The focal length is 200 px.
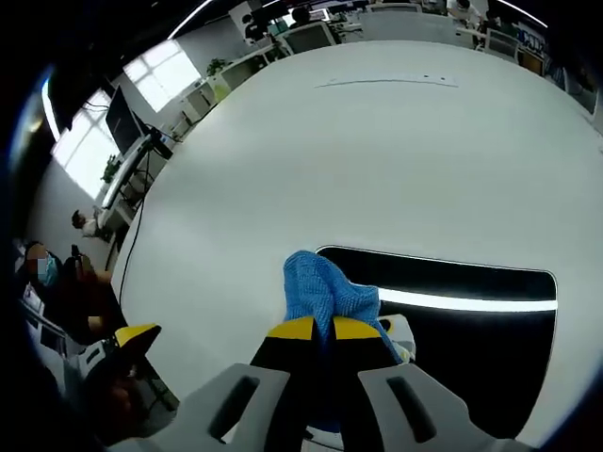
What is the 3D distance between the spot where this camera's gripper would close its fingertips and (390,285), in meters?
0.048

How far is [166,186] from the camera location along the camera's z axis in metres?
0.387

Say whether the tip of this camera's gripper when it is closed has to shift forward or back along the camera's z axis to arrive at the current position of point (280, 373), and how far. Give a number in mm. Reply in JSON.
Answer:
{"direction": "back", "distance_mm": 70}

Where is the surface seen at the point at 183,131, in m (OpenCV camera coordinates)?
(-2.760, -2.123, 3.240)

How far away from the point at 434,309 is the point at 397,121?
23.2 cm

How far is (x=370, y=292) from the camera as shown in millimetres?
108

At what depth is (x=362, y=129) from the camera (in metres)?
0.233

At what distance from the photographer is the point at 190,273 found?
0.211 meters

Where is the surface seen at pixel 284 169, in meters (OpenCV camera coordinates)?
(-0.034, -0.076, 0.240)

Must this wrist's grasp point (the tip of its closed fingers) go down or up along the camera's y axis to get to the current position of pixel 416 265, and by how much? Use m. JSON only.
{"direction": "up", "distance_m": 0.029}

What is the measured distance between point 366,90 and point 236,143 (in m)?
0.264

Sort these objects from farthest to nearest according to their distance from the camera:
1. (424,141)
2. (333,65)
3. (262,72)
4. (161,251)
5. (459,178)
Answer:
(262,72)
(333,65)
(161,251)
(424,141)
(459,178)

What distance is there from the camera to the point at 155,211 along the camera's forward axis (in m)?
0.347

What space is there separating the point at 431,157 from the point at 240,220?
229mm

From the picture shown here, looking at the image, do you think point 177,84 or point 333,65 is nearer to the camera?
point 333,65

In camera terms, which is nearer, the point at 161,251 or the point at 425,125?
the point at 425,125

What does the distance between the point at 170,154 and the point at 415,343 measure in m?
0.929

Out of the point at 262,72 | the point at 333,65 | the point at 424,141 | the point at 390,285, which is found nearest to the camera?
the point at 390,285

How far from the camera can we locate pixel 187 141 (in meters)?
0.505

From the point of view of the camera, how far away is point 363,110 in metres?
0.257

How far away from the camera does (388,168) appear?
0.188 metres

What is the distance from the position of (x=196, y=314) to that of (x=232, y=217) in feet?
0.405

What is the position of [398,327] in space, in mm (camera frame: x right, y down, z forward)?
(56, 63, 108)

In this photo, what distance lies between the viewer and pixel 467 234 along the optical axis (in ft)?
0.421

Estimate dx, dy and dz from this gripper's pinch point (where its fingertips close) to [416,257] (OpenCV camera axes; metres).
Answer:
(0.070, -0.034, 0.007)

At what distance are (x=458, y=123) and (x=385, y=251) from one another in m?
0.224

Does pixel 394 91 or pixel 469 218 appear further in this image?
pixel 394 91
